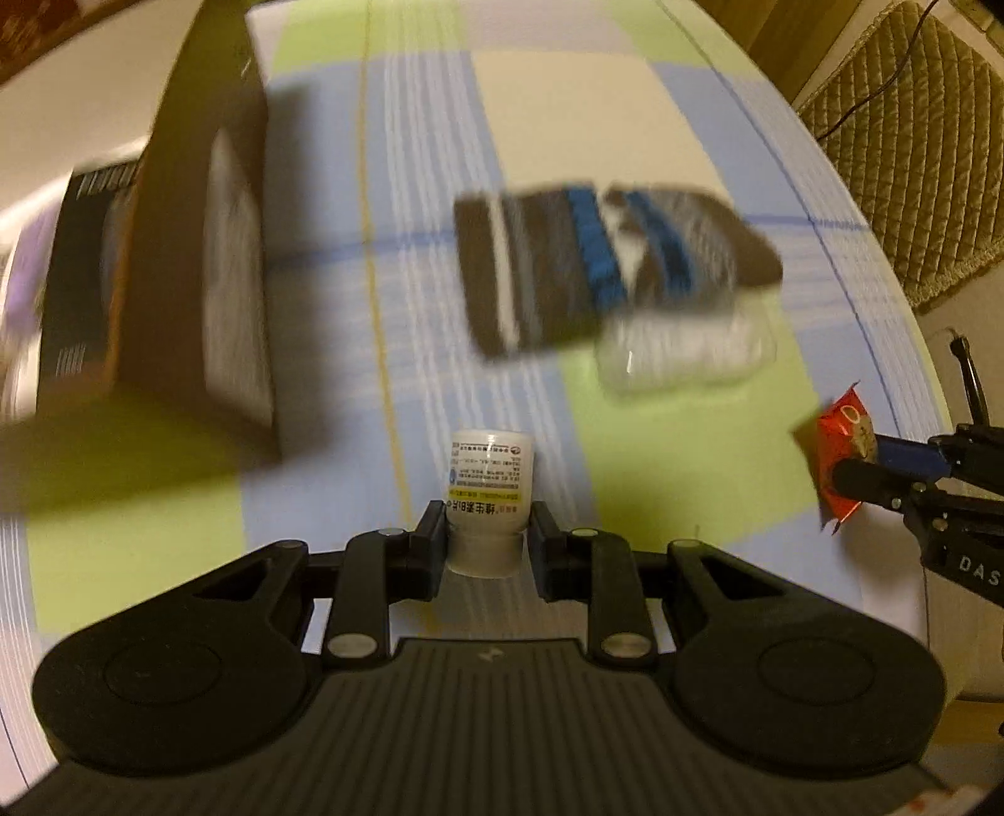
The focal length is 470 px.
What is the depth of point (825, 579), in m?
0.183
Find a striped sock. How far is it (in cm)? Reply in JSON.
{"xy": [602, 263], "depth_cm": 17.6}
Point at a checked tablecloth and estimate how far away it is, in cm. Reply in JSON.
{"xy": [627, 125], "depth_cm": 25.8}
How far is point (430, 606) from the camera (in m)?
0.167
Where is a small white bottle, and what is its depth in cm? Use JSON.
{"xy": [486, 496], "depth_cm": 13.6}
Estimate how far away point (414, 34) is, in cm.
26.9
